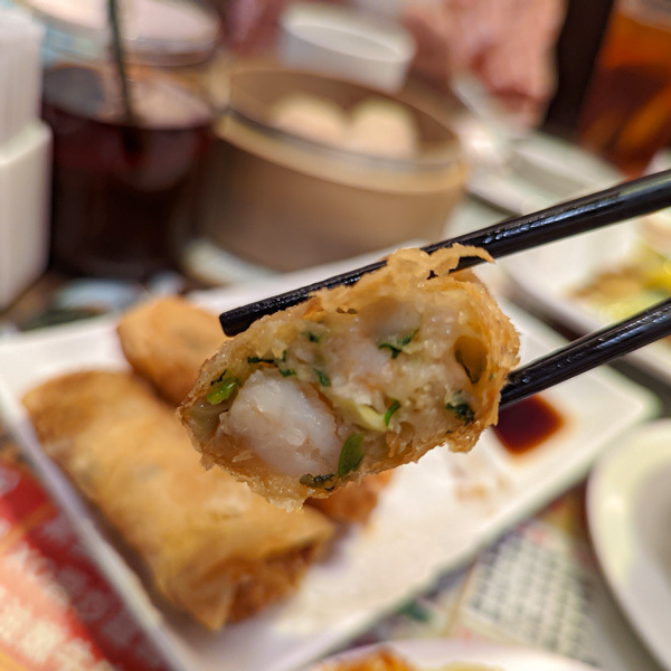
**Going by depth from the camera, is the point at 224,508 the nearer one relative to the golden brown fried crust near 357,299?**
No.

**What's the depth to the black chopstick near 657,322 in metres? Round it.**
Looks like 0.12 m.

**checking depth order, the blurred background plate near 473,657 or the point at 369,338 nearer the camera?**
The point at 369,338 is the nearer one.

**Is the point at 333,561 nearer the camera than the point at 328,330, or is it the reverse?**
The point at 328,330, it seems.

